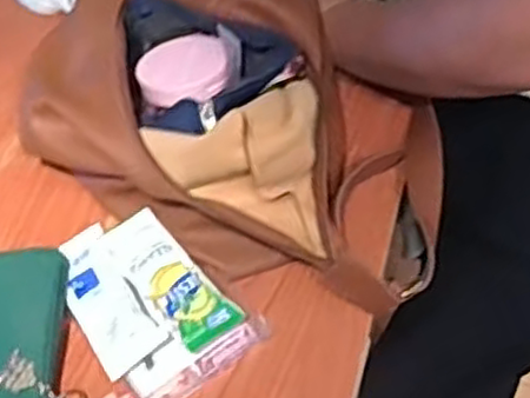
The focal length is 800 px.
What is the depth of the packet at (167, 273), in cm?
58.4
